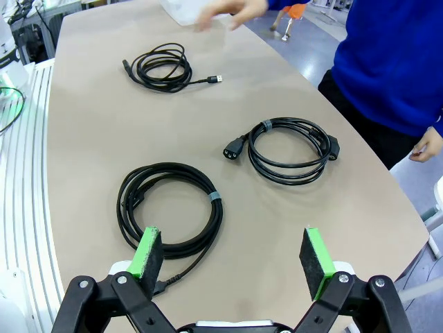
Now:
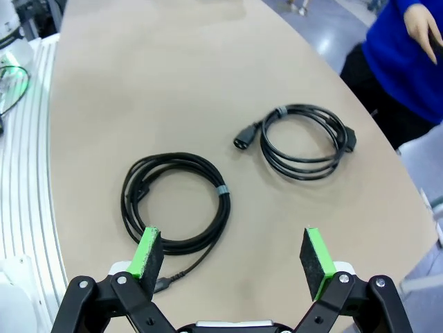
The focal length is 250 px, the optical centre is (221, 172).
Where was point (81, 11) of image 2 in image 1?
[75, 36]
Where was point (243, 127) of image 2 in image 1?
[231, 140]
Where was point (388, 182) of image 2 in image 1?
[374, 185]
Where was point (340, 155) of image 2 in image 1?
[325, 160]
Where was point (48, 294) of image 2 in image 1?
[41, 310]
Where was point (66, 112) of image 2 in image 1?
[62, 128]
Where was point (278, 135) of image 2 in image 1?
[265, 146]
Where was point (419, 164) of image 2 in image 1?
[407, 177]
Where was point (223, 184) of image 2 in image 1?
[214, 190]
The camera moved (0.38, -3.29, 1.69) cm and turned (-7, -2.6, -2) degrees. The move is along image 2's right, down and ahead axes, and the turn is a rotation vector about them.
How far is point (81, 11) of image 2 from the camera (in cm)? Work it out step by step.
Same point in image 1: (75, 36)
Lens distortion: too large to triangulate
Depth ≈ 55.3 cm
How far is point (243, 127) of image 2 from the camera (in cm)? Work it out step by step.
Same point in image 1: (231, 140)
Lens distortion: small
With the camera's turn undone = (231, 140) rotated by (7, 2.6, 2) degrees = (244, 109)
Shift in y = 109 − 127 = -18 px
Pixels from centre = 109 − 172 = -63 px
Depth = (focal length × move down − pixels from centre × move ahead) ÷ shift = (250 × (-3.29) − (-63) × 1.69) ÷ (-18) = (-822.5 − (-106.47)) ÷ (-18) = -716.03 ÷ (-18) = 39.8 cm
